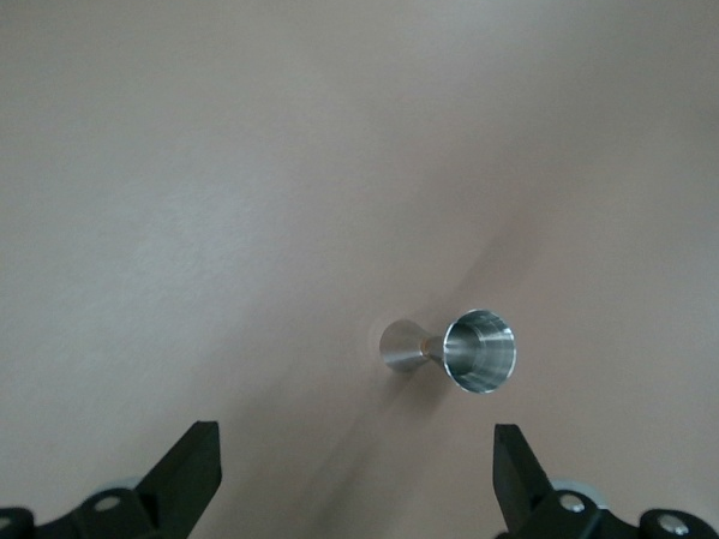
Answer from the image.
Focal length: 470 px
- jaw tips to the metal jigger seen at 484,361 forward along the gripper's pointing direction (cm): 12.9
- the metal jigger seen at 484,361 left-right offset from the jaws (cm): 7.1 right
